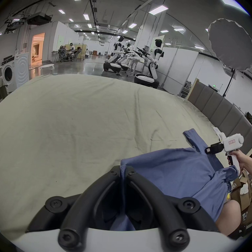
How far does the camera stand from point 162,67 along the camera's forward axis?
3.214 metres

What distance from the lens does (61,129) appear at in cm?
24.1

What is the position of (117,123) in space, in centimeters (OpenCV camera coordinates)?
(-3.1, -1.1, 33.6)

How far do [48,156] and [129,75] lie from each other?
4.087 m

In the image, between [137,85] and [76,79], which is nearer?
[76,79]

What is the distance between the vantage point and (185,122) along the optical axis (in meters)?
0.537

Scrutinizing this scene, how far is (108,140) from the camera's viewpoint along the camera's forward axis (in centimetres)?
26.4

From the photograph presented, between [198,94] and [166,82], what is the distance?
2.522 metres

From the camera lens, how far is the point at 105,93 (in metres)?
0.507

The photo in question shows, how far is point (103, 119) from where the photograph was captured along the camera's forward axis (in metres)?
0.330

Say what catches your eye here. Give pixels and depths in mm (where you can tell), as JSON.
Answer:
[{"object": "blue cloth", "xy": [169, 169], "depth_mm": 200}, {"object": "padded panel", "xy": [221, 109]}]

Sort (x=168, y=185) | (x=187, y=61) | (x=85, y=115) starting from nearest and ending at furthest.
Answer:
(x=168, y=185) < (x=85, y=115) < (x=187, y=61)

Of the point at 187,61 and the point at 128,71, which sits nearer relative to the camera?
the point at 187,61

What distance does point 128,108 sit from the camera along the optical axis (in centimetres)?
44.6

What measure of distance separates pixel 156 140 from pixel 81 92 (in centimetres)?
44.1

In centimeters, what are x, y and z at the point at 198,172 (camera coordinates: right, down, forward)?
(22.5, 14.2, 20.7)

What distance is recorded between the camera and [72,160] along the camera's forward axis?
0.186 meters

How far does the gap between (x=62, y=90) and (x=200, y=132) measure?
902 millimetres
